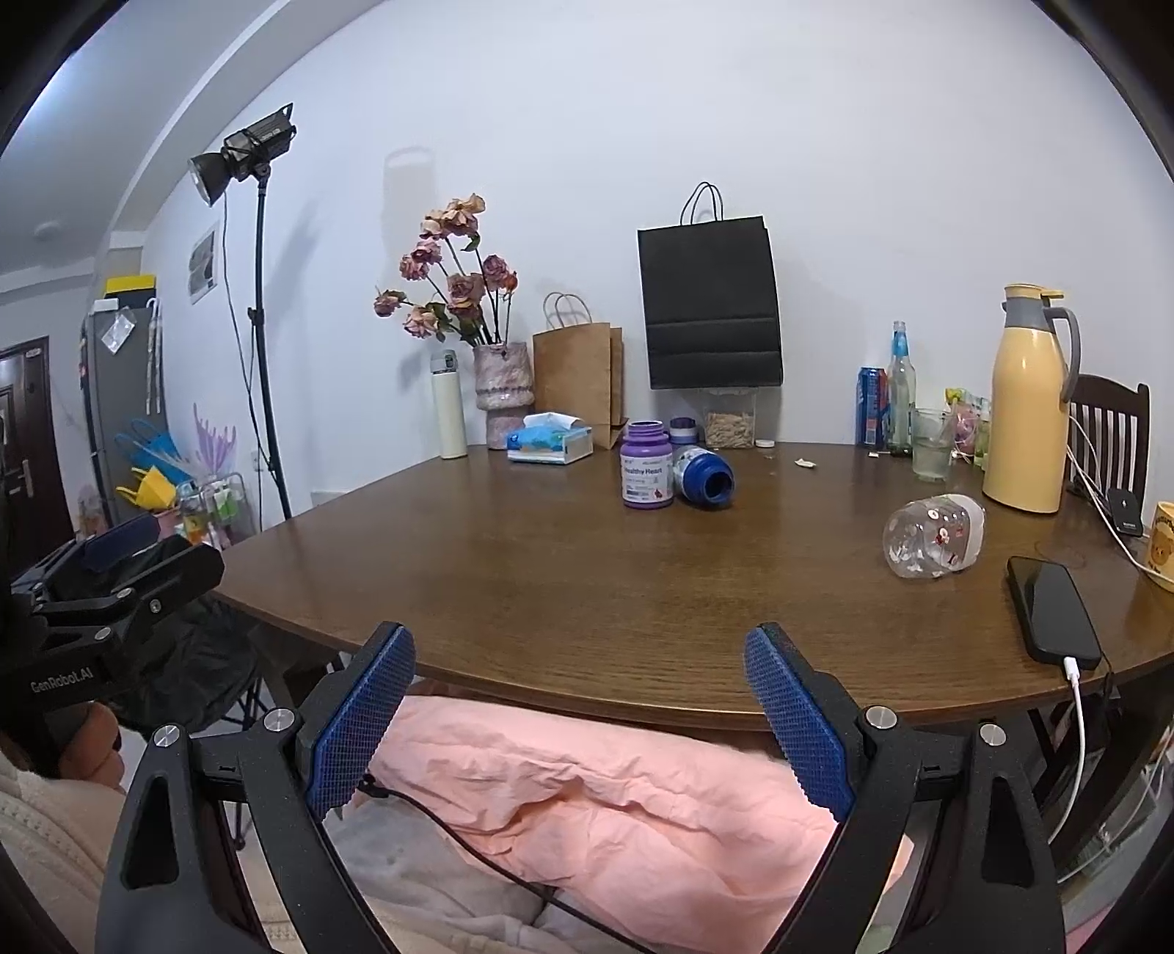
[request] With the camera at the origin and axes x right, y down, z forward, what are the coordinates of the purple jar in cm?
[reply] 7.6, -5.4, 51.6
[request] Report x, y, z in cm for the flower vase, relative to the camera, with axes x right, y down, z forward.
[reply] -16.4, -27.0, 92.9
